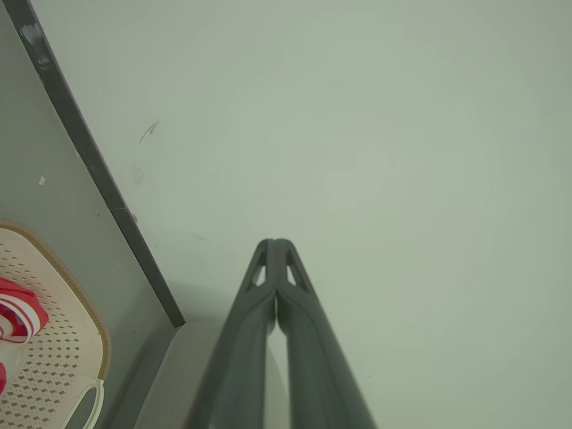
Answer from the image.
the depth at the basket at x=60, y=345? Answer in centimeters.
Approx. 42.1 cm

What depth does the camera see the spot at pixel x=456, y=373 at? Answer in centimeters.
Approx. 83.9 cm

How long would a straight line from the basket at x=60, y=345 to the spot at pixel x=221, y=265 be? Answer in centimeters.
Approx. 35.9 cm

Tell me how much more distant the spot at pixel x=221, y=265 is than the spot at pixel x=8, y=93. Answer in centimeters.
Approx. 26.4 cm

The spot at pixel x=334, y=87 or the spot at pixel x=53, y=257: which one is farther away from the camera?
The spot at pixel x=334, y=87

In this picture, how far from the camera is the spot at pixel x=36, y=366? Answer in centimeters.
Approx. 40.8 cm

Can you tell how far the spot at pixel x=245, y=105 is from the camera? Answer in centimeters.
Approx. 51.0 cm

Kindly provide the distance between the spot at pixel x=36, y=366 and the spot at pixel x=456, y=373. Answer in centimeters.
Approx. 102.0 cm

